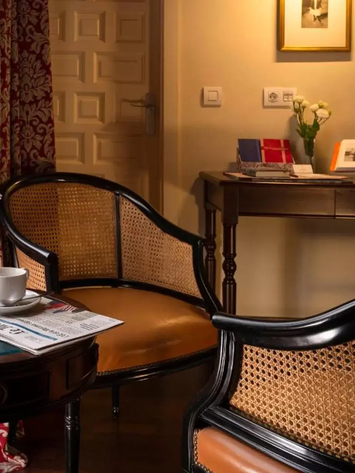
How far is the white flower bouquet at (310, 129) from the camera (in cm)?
365.8
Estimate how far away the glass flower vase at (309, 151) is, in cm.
365.2
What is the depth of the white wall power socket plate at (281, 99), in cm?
377.3
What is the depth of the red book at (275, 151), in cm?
361.9
